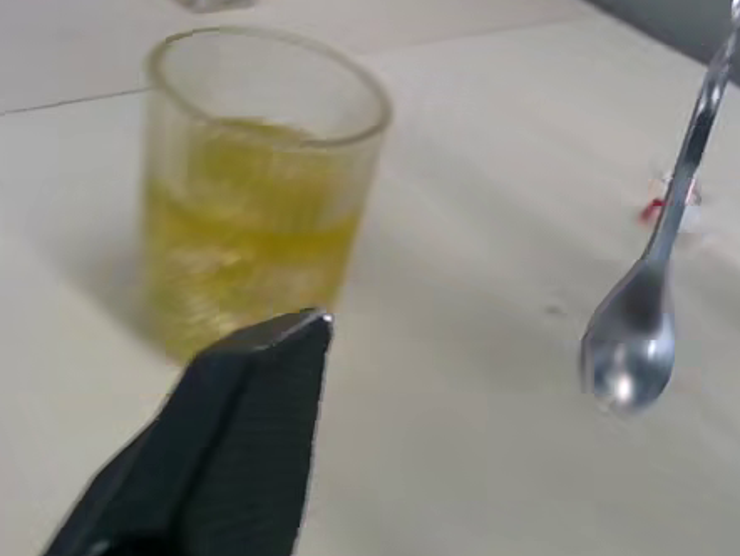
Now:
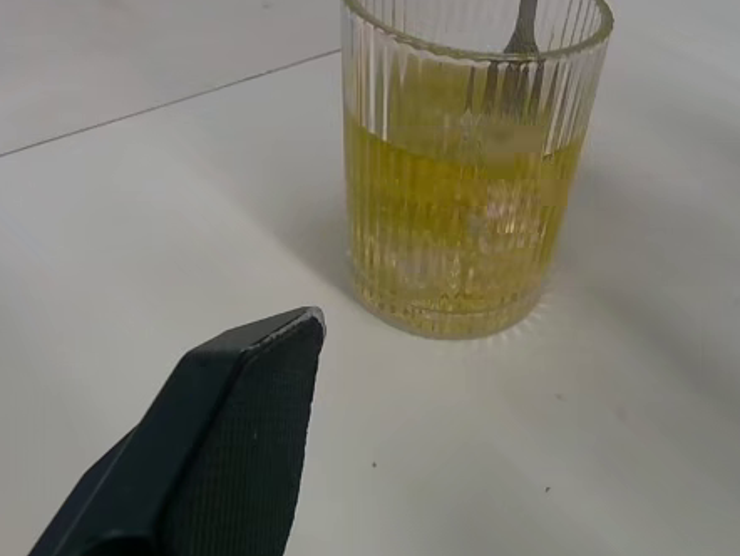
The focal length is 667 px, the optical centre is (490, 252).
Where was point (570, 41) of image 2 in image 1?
[353, 130]
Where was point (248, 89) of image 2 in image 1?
[49, 119]
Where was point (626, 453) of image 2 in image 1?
[385, 483]
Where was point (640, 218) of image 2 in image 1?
[423, 276]
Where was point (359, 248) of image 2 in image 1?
[152, 293]
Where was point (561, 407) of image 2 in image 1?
[333, 443]
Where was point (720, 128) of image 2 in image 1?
[504, 200]
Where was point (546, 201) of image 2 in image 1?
[329, 264]
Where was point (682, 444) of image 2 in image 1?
[433, 475]
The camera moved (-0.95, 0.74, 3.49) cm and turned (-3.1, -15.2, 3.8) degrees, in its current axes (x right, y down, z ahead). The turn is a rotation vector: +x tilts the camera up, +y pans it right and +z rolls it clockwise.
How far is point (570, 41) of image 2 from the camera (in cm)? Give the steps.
Match in image 1: (353, 130)
Lens distortion: small
Without the rotation = (353, 130) rotated by (3.1, 15.2, -3.8) degrees = (522, 98)
Parallax in y = 98 − 41 = 57 px
Pixels from centre = 98 − 252 = -154 px
Depth = (focal length × move down − pixels from centre × move ahead) / parallax = (667 × 0.74 − (-154) × 3.49) / 57 = (493.58 − (-537.46)) / 57 = 1031.04 / 57 = 18.1 cm
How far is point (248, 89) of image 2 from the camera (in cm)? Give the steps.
Match in image 1: (49, 119)
Lens distortion: small
Without the rotation = (49, 119) rotated by (3.1, 15.2, -3.8) degrees = (259, 121)
Parallax in y = 121 − 89 = 32 px
Pixels from centre = 121 − 252 = -131 px
Depth = (focal length × move down − pixels from centre × move ahead) / parallax = (667 × 0.74 − (-131) × 3.49) / 32 = (493.58 − (-457.19)) / 32 = 950.77 / 32 = 29.7 cm
